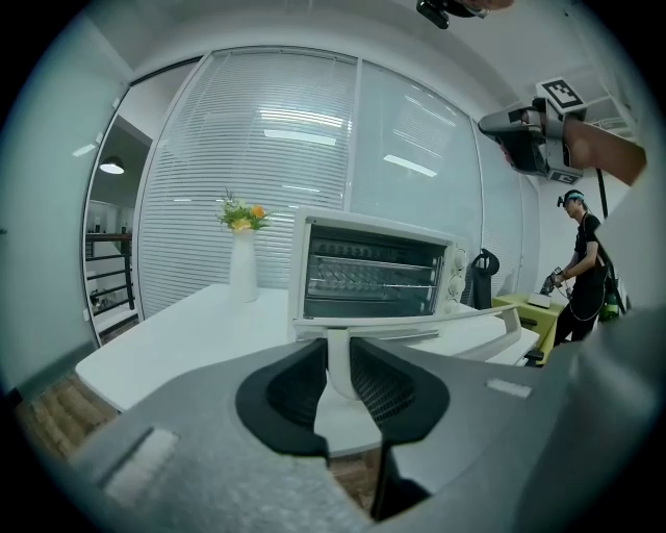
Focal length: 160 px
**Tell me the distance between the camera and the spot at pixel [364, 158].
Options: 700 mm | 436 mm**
700 mm

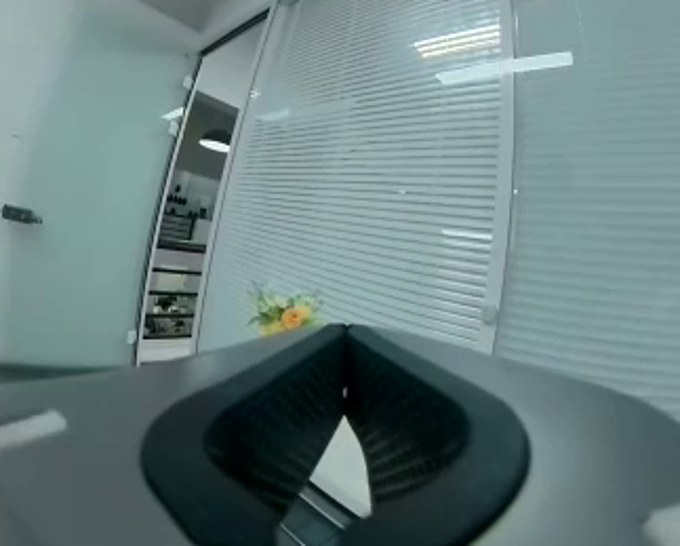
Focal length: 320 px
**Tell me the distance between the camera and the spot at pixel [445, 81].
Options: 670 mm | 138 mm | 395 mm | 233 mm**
670 mm

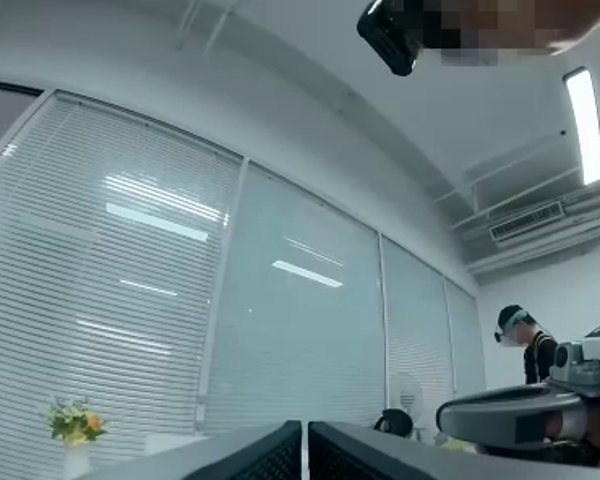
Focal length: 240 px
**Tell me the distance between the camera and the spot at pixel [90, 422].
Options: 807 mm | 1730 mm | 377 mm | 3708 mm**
377 mm

